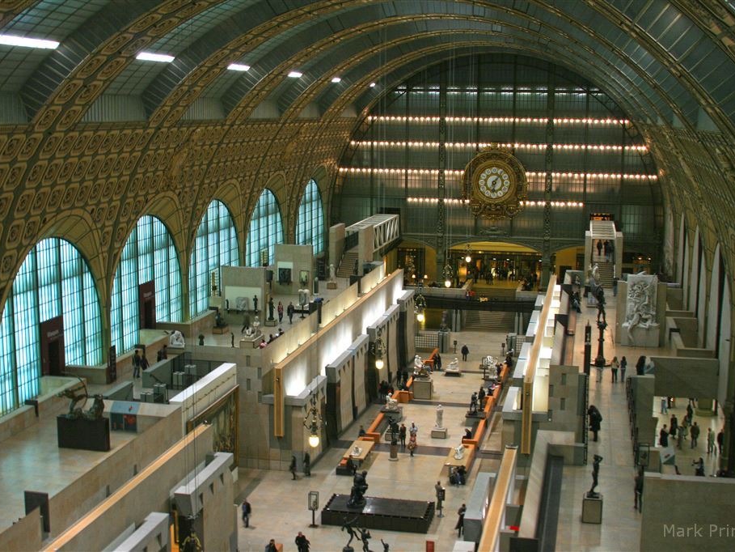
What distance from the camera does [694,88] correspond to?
810 inches

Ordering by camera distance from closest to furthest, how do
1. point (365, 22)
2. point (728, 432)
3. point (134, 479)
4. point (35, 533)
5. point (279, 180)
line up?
point (35, 533) < point (134, 479) < point (728, 432) < point (365, 22) < point (279, 180)

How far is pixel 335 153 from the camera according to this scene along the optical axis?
6749 centimetres

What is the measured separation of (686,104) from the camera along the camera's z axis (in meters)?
24.9

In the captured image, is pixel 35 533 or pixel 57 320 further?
pixel 57 320

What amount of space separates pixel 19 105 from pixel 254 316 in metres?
17.3

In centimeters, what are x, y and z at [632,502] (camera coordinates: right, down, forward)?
(664, 566, 2466)

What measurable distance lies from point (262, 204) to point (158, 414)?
1184 inches

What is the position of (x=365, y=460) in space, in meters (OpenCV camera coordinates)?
(-0.09, 7.06, 37.78)

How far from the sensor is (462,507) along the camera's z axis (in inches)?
1264

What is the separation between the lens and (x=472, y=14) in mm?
40430

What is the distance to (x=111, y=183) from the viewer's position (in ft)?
121

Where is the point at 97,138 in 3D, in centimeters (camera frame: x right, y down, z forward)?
(-923, -471, 3358)

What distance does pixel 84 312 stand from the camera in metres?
37.2

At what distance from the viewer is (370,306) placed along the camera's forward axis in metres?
50.8

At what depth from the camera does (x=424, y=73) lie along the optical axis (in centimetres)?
6615

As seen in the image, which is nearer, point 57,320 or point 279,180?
point 57,320

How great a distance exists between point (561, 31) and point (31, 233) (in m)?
18.4

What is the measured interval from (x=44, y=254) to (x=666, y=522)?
22.9m

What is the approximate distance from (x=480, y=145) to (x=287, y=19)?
3312 cm

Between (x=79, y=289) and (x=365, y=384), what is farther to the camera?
(x=365, y=384)

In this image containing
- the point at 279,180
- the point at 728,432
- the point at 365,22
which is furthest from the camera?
the point at 279,180

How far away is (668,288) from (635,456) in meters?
26.0
